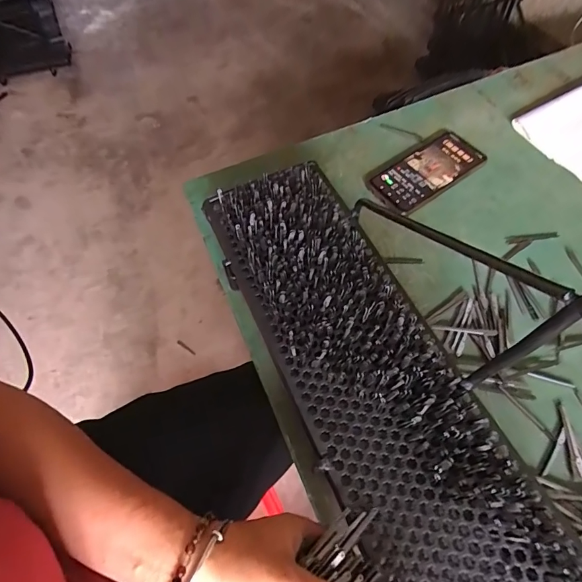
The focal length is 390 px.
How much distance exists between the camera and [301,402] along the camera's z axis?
33.3cm

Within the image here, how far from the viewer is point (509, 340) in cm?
42.1

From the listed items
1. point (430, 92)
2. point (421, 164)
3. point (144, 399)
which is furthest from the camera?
point (430, 92)

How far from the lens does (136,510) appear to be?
0.253m

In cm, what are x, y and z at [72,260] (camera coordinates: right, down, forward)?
(-73.8, -10.2, 131.4)

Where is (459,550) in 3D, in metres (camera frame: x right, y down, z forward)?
(0.120, 0.186, 0.278)

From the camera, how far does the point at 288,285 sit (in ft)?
1.221

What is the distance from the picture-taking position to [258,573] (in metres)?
0.235

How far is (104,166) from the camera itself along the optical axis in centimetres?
153.2

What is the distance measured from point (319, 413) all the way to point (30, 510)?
0.211 metres

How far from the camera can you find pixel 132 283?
4.000 ft

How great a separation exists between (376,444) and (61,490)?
0.753ft

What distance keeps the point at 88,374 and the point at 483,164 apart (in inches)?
42.33

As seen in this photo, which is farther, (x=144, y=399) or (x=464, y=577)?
(x=144, y=399)

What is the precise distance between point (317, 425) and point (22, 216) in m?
1.534

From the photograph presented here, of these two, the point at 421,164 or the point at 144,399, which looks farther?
the point at 421,164

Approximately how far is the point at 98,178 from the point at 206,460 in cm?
129.3

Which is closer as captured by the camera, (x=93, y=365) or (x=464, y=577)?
(x=464, y=577)

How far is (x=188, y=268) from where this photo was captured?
120.9 cm

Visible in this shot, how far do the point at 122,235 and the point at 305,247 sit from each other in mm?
1089

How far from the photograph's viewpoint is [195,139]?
1.470m

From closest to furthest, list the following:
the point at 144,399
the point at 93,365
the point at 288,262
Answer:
1. the point at 288,262
2. the point at 144,399
3. the point at 93,365

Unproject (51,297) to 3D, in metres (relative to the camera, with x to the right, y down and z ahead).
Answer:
(-0.756, 0.020, 1.231)
